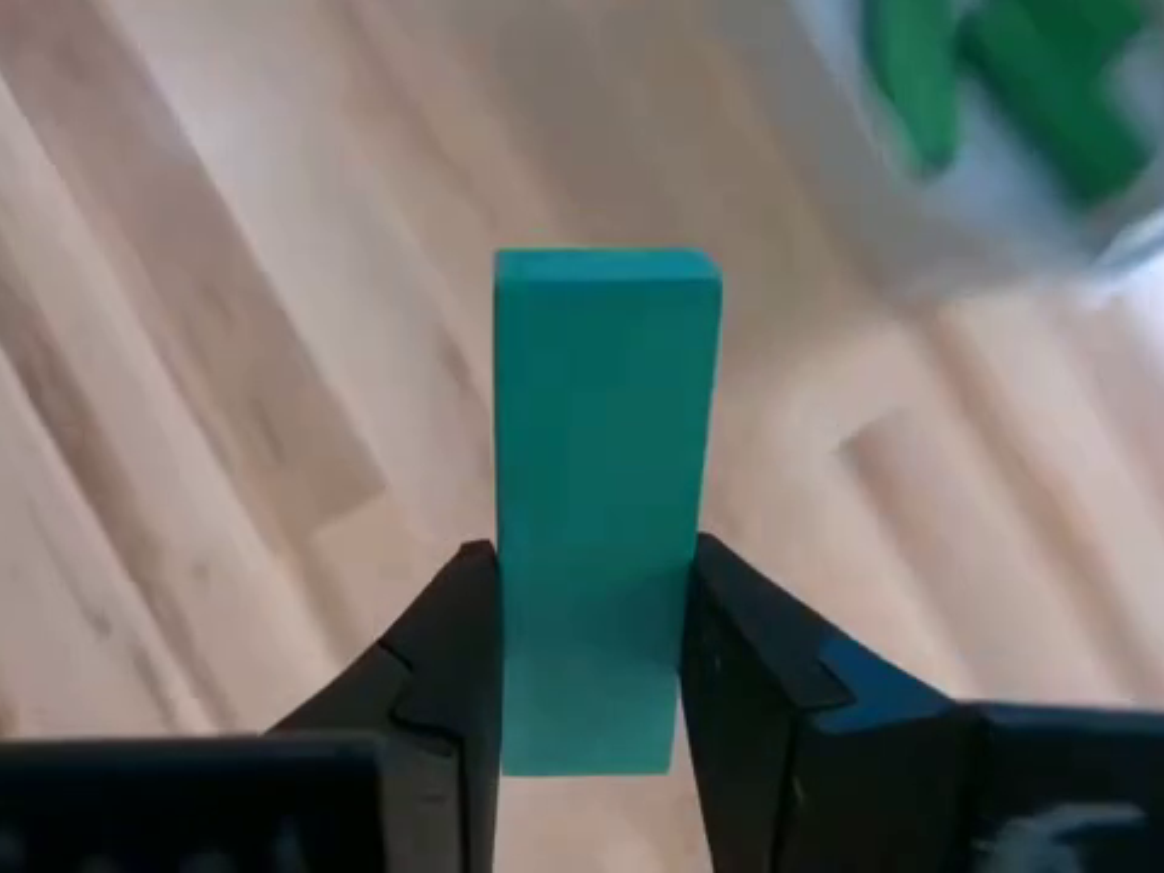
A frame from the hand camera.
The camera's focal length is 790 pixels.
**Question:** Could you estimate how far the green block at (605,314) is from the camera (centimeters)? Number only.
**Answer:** 8.2

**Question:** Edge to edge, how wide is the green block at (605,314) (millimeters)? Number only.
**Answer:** 23

